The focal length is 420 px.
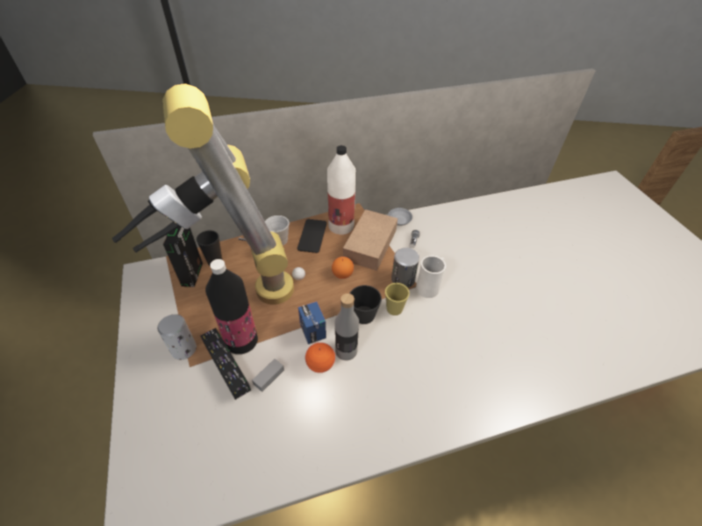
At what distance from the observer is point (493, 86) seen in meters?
1.657

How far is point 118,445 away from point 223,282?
0.448 m

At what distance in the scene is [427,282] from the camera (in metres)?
1.222

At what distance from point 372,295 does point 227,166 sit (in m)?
0.536

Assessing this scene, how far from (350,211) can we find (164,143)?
674 millimetres

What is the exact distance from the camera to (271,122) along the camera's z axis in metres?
1.492

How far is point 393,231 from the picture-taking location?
55.71 inches

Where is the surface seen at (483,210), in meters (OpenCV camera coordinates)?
(0.484, -0.191, 1.551)

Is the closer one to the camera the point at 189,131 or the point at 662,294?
the point at 189,131

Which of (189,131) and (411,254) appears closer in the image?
(189,131)

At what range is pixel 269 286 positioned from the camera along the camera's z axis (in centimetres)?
121.5

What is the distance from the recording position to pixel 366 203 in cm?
190.5

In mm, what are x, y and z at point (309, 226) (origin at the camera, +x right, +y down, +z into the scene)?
(-144, -126, 1463)

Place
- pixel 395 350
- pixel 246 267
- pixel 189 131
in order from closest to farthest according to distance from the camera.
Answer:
pixel 189 131, pixel 395 350, pixel 246 267

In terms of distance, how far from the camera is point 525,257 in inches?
54.95

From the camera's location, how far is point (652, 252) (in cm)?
142.3

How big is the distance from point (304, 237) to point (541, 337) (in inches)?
31.16
